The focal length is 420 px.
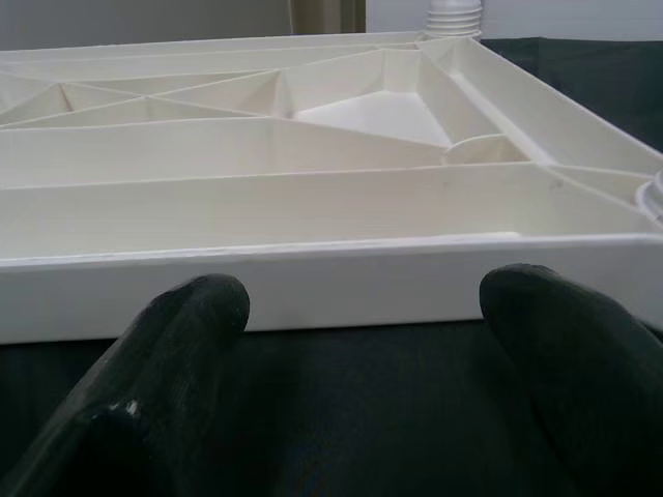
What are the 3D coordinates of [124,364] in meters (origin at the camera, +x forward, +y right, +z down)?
(0.063, -0.031, 0.018)

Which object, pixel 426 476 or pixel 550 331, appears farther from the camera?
pixel 426 476

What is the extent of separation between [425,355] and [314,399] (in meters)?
0.037

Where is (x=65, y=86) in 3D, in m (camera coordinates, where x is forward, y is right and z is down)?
(0.250, -0.160, -0.095)

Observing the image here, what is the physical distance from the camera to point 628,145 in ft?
0.513

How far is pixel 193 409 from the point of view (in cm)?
7.2

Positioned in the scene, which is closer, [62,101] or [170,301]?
[170,301]

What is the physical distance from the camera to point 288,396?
123 millimetres

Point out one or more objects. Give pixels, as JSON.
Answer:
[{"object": "white wall", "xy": [332, 281]}]

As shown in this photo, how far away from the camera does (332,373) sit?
5.02 inches

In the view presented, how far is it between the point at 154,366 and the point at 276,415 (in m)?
0.065

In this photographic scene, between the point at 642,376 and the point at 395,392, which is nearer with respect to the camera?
the point at 642,376

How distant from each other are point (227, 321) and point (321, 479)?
0.050 meters

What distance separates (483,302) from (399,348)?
0.127 ft

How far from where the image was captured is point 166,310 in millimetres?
74

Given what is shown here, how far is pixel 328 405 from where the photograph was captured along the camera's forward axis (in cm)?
12.0

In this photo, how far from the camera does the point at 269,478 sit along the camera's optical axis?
0.344 feet

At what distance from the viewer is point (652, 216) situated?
4.19 inches
